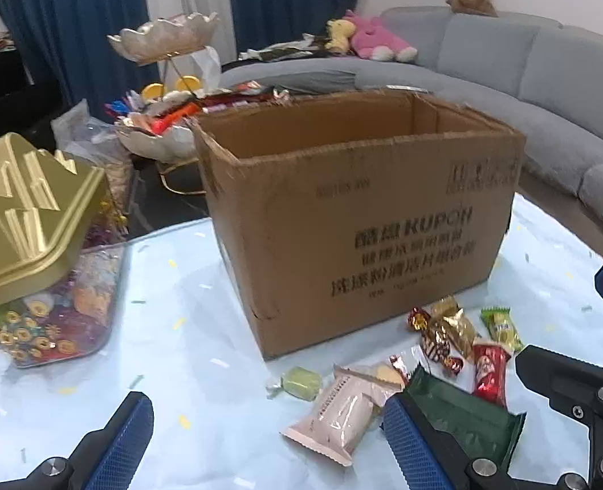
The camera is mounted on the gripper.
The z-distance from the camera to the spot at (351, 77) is 182.2 cm.
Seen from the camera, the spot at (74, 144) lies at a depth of 42.9 cm.
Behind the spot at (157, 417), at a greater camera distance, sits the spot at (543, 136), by 61.0 cm.
